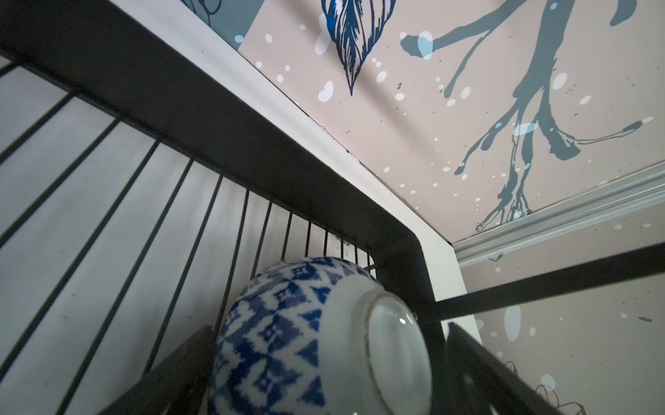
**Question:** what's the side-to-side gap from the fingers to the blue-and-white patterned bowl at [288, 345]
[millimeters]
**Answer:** 16 mm to the left

